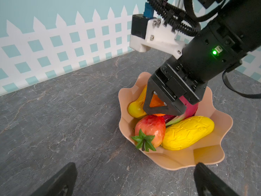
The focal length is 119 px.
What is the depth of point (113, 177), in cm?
23.5
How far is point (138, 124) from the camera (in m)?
0.225
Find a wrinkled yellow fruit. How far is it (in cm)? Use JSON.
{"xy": [188, 132], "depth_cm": 23.4}
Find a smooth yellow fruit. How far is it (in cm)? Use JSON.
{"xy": [137, 108], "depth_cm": 27.0}
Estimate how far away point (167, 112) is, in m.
0.189
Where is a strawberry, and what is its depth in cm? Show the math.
Pixel: (150, 128)
Edge pixels: (135, 127), (164, 137)
Size in the image = sqrt((164 - 135)**2 + (137 - 127)**2) = 31 px
Physical size ~ 5.6 cm
Distance from the camera = focal length * physical size / size in the image = 119 * 5.6 / 31 = 21.5 cm
